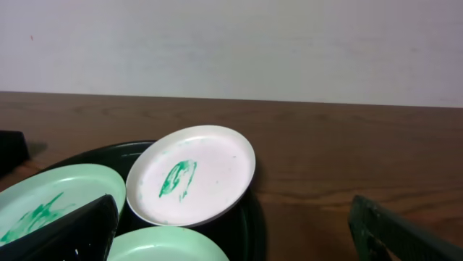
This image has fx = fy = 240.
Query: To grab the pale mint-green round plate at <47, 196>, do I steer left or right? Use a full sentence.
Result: Horizontally, the pale mint-green round plate at <47, 196> is offset from the gripper to the left.
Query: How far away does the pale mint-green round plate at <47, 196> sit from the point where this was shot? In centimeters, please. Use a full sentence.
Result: The pale mint-green round plate at <47, 196> has a depth from the camera of 33.2 centimetres.
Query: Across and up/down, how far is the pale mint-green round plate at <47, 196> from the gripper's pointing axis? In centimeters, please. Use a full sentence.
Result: To line the gripper up with the pale mint-green round plate at <47, 196> in its own frame, it should move 26.1 centimetres to the left and 15.3 centimetres down.
